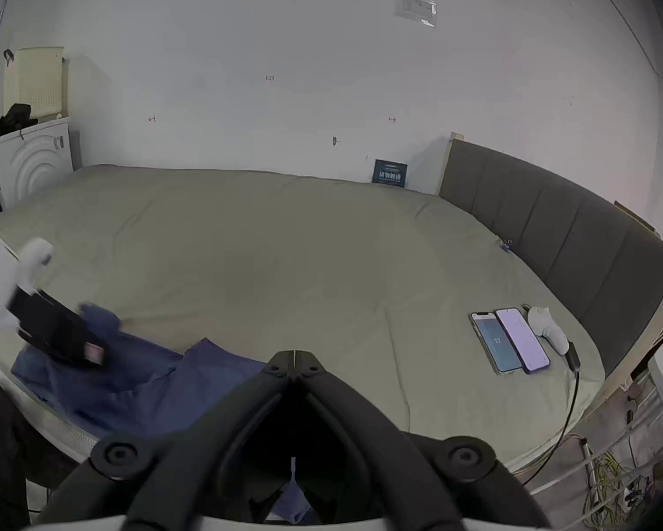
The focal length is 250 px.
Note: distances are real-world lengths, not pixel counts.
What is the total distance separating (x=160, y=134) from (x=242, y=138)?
1.521 feet

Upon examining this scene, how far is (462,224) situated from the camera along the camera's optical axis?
0.800m

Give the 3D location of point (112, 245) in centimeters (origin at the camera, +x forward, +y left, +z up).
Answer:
(41.7, 49.1, 3.6)

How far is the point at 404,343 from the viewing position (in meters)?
0.378

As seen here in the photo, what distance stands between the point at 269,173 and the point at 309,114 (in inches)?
13.49

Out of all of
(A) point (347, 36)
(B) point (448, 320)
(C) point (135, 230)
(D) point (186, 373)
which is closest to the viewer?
(D) point (186, 373)

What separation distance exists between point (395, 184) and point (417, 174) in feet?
0.445

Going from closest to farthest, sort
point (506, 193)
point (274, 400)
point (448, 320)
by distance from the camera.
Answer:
point (274, 400) < point (448, 320) < point (506, 193)

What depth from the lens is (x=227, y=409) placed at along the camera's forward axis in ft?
0.213

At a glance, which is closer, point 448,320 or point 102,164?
point 448,320

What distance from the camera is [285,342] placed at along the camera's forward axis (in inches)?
13.60

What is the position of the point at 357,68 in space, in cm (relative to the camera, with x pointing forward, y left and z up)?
(92.0, -15.3, 89.5)

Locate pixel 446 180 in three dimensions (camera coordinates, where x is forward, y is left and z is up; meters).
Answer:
(1.114, -0.578, 0.404)

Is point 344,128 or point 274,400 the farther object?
point 344,128

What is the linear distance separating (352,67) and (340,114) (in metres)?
0.243

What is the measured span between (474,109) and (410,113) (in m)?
0.400

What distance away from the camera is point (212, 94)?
0.905 m

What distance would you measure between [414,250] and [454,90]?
3.331ft

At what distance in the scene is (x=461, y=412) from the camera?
286 mm

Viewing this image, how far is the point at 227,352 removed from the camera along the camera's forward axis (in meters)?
0.301

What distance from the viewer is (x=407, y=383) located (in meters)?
0.320

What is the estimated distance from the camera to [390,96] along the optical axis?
1.005 meters

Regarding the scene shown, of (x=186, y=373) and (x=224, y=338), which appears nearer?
(x=186, y=373)
